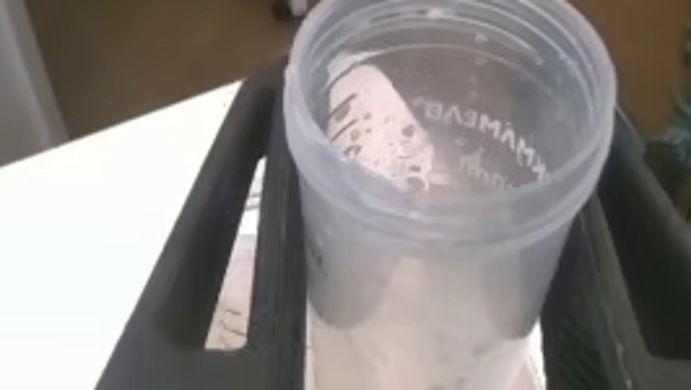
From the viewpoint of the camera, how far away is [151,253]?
0.271m

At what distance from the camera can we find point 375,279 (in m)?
0.099

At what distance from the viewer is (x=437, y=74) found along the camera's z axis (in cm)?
11.9

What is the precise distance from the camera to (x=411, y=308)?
101mm

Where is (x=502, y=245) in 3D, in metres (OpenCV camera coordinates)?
(0.017, 0.005, 0.091)

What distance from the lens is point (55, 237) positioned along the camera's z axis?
0.273 meters

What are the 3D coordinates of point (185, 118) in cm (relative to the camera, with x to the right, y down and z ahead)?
(-5.9, -2.8, 30.8)

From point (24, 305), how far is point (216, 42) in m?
1.142

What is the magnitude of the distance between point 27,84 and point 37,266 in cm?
77.5

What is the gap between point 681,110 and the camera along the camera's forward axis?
95.1 centimetres

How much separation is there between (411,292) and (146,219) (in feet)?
0.639

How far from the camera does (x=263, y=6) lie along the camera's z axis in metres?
1.416

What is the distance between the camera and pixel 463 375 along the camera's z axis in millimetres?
114

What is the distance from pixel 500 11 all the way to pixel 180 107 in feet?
0.709

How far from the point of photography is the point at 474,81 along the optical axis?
11.8cm

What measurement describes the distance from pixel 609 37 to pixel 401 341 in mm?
1370

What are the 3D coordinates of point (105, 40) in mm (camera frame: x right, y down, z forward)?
(-389, -251, 1349)
